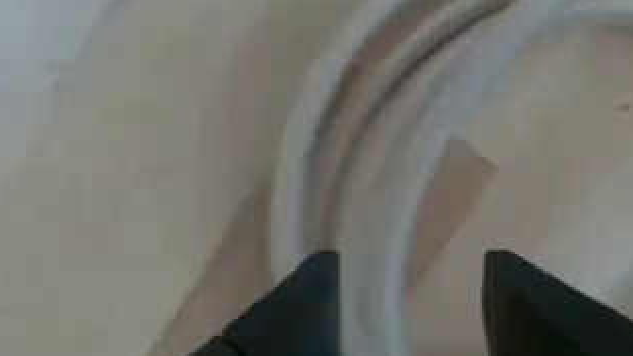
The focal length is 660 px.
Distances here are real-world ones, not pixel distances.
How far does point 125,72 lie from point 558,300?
0.305 ft

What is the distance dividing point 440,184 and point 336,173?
0.027 meters

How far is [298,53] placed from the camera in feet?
0.453

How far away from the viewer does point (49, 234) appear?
139mm

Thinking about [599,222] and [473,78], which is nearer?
[473,78]

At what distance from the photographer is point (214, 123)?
0.139 meters

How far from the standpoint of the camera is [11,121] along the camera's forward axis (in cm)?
13.2

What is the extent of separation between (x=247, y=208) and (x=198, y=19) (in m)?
0.041

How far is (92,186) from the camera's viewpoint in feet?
0.454

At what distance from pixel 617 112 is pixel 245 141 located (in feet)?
0.291

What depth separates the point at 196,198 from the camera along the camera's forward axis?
0.467ft

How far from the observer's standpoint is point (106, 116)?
135 mm

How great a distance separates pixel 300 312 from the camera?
81mm

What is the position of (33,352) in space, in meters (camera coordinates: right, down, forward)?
(-0.061, 0.038, 0.145)

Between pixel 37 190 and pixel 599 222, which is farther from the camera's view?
pixel 599 222

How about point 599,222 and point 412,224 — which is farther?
point 599,222

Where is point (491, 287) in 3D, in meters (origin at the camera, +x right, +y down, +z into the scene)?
(0.027, 0.017, 0.099)

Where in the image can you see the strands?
(383, 234)
